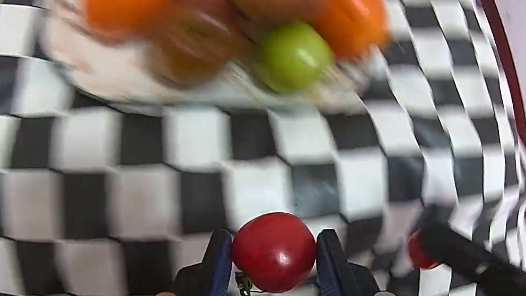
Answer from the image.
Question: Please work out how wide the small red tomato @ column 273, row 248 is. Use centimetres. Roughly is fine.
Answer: approximately 3 cm

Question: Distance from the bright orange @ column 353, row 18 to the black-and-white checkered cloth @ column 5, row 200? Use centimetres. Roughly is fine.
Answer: approximately 25 cm

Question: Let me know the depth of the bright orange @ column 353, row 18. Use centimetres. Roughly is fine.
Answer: approximately 20 cm

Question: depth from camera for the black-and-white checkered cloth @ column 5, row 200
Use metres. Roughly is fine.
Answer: approximately 0.14 m

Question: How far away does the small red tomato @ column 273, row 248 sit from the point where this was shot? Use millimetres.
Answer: approximately 109 mm

